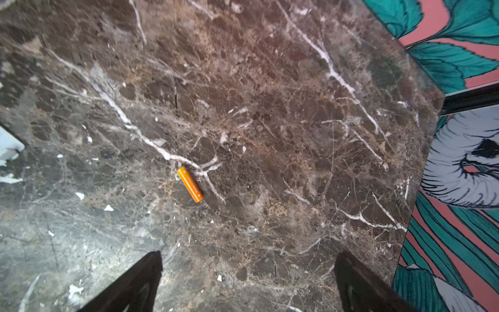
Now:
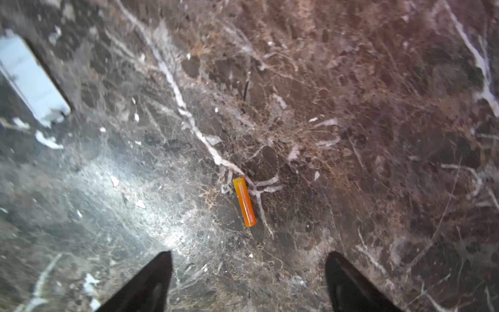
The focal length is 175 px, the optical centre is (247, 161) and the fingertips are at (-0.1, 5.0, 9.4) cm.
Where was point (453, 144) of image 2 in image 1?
[324, 107]
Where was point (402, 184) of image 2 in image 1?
[302, 140]
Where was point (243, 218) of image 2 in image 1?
[192, 196]
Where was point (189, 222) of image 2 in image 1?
[155, 211]
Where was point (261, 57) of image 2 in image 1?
[181, 75]
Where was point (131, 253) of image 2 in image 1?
[109, 252]
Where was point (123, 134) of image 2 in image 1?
[80, 155]
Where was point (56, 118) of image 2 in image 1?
[11, 156]
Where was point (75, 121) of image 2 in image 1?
[31, 154]
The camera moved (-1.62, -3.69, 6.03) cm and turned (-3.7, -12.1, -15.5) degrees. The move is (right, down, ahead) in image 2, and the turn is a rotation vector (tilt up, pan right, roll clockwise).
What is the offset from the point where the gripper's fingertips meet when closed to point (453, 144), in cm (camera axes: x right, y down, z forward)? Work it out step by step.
Same point in image 1: (324, 107)
Lens distortion: small
Without the rotation = (324, 107) rotated by (3.7, 12.1, 15.5) degrees = (391, 118)
Shift in x = 391 - 453 = -62 px
Pixels from centre = 391 - 247 = 144 px
Depth = (focal length * move right - pixels from centre * move ahead) / shift = (175 * (-1.62) - 144 * 6.03) / (-62) = (-283.5 - 868.32) / (-62) = -1151.82 / (-62) = 18.6 cm
Right of the camera ~ 22.0 cm
Down from the camera ~ -1.7 cm
Offset = (right, down, depth) - fingertips = (22.0, -1.7, 18.6) - (-0.1, 5.0, 9.4) = (22.1, -6.7, 9.2) cm
Between the fingers? no
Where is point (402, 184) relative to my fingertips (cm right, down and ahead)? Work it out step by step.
Same point in image 1: (302, 140)
Lens distortion: small
Without the rotation = (302, 140) rotated by (3.7, 12.1, 15.5) degrees = (352, 148)
Shift in x = 352 - 402 = -50 px
Pixels from centre = 352 - 247 = 105 px
Depth = (focal length * move right - pixels from centre * move ahead) / shift = (175 * (-1.62) - 105 * 6.03) / (-50) = (-283.5 - 633.15) / (-50) = -916.65 / (-50) = 18.3 cm
Right of the camera = (x - centre x) * depth / focal length = (402 - 247) * 18.3 / 175 = 16.2 cm
Down from the camera = (y - centre y) * depth / focal length = (184 - 161) * 18.3 / 175 = 2.4 cm
Offset = (right, down, depth) - fingertips = (16.2, 2.4, 18.3) - (-0.1, 5.0, 9.4) = (16.3, -2.6, 8.9) cm
Between the fingers? no
